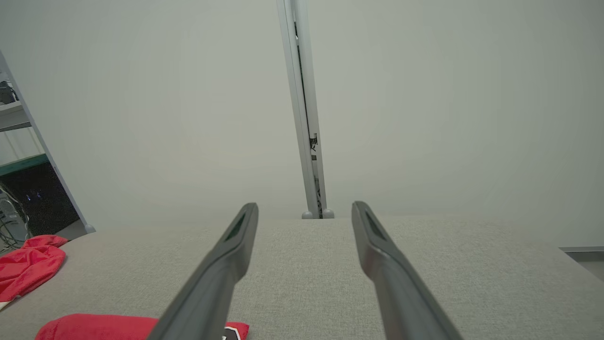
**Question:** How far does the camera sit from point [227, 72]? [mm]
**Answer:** 660 mm

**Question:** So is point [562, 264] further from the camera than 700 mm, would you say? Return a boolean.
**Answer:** false

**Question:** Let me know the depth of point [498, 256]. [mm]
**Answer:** 329 mm

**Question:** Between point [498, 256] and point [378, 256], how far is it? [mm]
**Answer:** 367 mm

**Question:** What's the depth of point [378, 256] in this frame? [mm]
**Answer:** 78 mm

